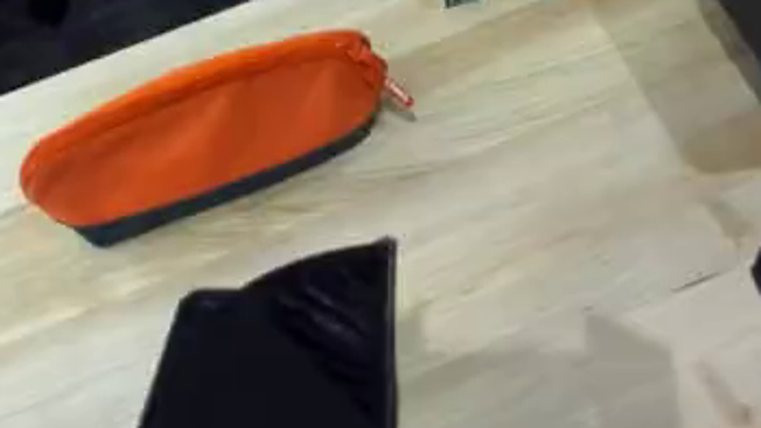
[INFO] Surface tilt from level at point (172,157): 53 degrees
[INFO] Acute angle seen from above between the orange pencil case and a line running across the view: 22 degrees
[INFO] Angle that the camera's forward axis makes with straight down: 17 degrees
